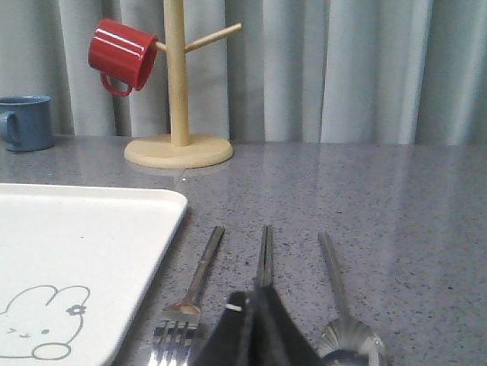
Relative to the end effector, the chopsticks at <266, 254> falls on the right.
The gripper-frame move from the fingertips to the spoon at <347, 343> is 0.054 m right, 0.094 m down and 0.113 m forward.
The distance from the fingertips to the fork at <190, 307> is 0.174 m.
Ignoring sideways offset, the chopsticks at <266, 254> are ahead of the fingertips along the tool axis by 0.219 m.
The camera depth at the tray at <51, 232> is 0.384 m.
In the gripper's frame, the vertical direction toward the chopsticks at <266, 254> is down.
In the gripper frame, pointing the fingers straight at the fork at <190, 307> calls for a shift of 0.040 m left and 0.091 m down.
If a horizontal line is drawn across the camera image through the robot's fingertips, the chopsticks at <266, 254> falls above it.
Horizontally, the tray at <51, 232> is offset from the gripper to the left.
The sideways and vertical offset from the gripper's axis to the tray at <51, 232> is 0.173 m left and 0.088 m down.
